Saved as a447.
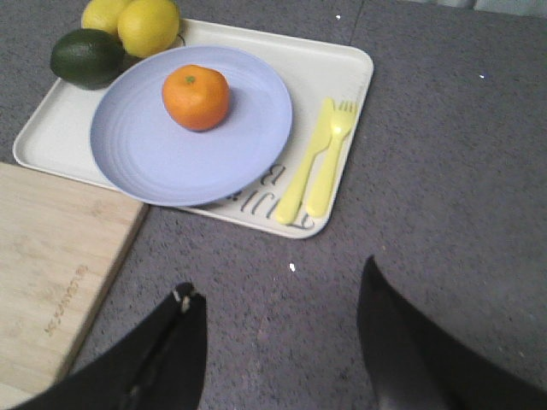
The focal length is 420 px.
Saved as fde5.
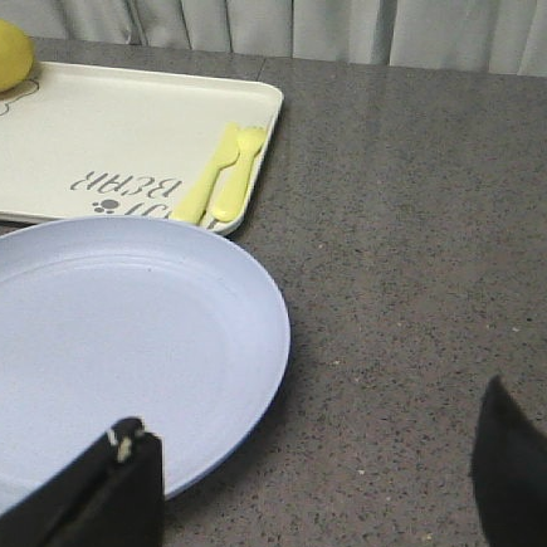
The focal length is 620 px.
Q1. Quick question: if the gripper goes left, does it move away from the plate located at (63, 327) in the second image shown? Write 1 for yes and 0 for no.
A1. 0

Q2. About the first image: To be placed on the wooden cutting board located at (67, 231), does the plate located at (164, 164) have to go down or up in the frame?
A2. down

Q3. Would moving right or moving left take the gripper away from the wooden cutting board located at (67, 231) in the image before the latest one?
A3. right

